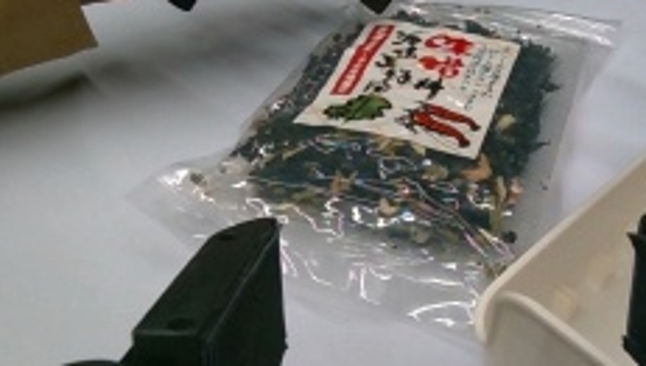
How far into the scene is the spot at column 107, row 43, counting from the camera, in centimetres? 48.0 cm.
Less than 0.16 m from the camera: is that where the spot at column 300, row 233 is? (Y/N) N.
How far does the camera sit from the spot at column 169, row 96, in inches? 16.4 in.
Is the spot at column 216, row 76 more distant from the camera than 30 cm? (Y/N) Y.
